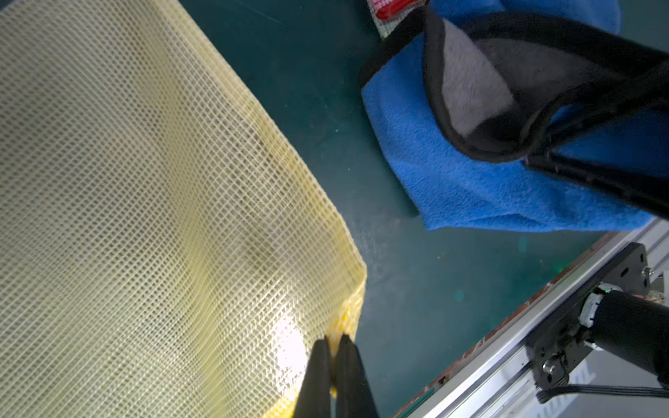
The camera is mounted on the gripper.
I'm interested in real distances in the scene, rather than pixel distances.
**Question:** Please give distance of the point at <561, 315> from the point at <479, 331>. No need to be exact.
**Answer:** Approx. 104 mm

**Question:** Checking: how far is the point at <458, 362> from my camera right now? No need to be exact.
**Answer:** Approx. 256 mm

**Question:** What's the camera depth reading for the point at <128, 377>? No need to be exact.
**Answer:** Approx. 143 mm

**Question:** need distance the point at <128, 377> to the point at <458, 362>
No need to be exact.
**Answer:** Approx. 254 mm

